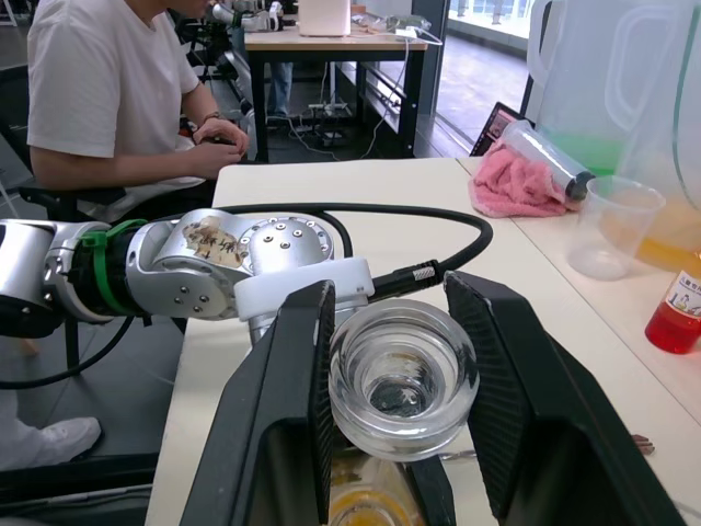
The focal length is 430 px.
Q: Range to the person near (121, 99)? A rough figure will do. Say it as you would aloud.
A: eighty-five centimetres
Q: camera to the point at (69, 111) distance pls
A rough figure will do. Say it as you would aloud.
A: seventy-seven centimetres
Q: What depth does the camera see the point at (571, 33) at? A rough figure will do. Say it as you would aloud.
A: fifty-seven centimetres
